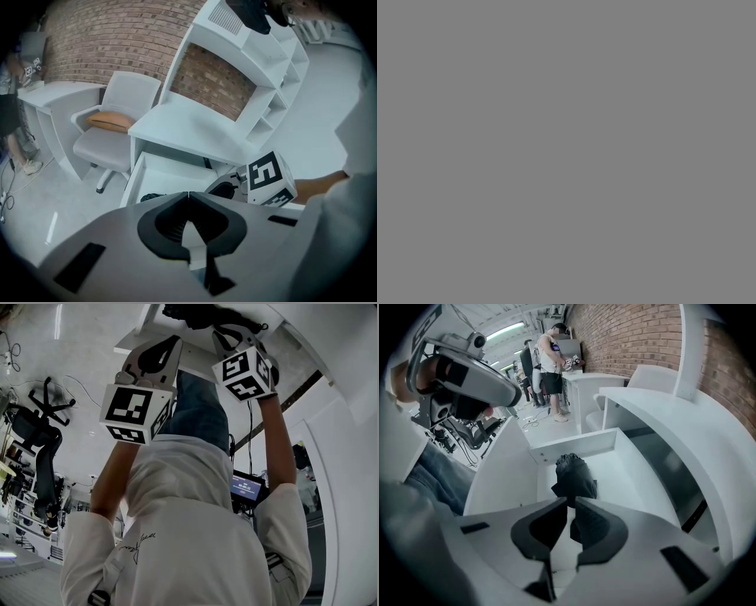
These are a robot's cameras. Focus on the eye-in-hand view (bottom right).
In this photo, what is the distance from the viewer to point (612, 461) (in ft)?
0.901

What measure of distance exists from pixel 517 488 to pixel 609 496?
22.3 cm

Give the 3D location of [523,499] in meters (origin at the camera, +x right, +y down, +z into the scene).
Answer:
(-0.099, 0.101, 0.179)

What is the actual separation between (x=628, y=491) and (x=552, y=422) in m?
1.639

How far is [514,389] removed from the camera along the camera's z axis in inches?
2.62

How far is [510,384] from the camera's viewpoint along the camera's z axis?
6.2 cm

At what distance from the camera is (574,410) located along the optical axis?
1090 mm

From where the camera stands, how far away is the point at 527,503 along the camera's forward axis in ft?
0.622

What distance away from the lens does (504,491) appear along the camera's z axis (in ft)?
0.431

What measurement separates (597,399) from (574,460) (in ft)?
2.404

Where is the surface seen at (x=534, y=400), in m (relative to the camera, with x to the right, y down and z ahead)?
(-0.946, -1.550, 2.232)

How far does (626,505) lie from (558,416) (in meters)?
1.671

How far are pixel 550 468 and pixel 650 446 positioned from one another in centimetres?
38.0

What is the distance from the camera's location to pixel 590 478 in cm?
20.2

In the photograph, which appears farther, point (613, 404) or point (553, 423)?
point (553, 423)

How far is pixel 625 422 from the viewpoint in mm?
261

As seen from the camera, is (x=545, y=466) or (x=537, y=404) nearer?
(x=545, y=466)

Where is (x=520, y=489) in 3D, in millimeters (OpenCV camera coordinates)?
(-104, 75, 178)

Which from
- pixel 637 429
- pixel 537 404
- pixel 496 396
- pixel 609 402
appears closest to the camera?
pixel 496 396

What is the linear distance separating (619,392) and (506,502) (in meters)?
0.306

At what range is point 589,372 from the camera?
4.404ft

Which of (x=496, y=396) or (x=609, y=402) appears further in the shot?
(x=609, y=402)

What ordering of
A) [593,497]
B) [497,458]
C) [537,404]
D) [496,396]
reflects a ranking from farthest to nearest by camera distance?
1. [537,404]
2. [593,497]
3. [497,458]
4. [496,396]
